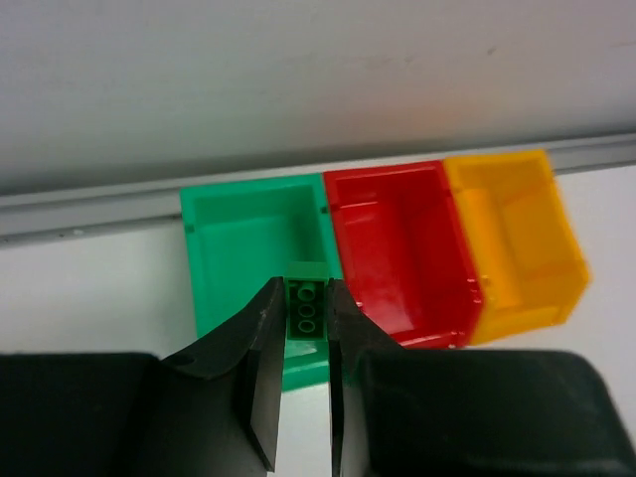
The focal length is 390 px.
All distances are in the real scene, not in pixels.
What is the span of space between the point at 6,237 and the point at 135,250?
0.404 ft

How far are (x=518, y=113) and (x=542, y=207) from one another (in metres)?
0.131

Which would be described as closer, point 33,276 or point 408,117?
point 33,276

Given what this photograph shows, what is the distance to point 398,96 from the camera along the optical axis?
38.3 centimetres

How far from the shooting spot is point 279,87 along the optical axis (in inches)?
13.33

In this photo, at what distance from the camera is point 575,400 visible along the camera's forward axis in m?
0.031

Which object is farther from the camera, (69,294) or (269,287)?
(69,294)

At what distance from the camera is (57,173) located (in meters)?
0.394

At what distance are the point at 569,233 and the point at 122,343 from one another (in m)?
0.437

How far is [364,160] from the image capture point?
46.8 centimetres

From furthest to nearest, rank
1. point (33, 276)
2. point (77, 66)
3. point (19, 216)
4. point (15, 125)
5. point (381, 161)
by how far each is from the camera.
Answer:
point (381, 161) → point (19, 216) → point (33, 276) → point (15, 125) → point (77, 66)

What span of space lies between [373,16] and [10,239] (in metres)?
0.382

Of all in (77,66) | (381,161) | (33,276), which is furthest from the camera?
(381,161)

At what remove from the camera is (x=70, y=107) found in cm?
31.3

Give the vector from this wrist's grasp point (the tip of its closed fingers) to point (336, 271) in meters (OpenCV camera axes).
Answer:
(0.019, 0.007, 0.172)

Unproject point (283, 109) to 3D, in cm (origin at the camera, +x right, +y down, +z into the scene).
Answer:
(-3.5, -12.8, 37.0)

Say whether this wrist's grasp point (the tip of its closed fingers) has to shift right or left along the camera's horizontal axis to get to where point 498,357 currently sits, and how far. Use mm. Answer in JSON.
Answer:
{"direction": "right", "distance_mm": 21}

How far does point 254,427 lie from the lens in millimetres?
73

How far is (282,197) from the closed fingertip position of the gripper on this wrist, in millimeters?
214

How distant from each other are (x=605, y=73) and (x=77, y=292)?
0.576 meters

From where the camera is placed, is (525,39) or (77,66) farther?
(525,39)

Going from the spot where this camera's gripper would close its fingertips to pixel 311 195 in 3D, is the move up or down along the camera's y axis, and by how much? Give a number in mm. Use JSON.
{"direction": "up", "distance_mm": 59}

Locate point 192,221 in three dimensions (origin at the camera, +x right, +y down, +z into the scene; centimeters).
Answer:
(-10.1, -1.8, 30.6)

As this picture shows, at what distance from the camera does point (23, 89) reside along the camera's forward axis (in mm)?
285

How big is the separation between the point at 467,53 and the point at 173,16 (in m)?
0.242

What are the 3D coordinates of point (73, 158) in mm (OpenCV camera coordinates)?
(-243, -84, 378)

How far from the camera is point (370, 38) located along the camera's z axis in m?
0.300
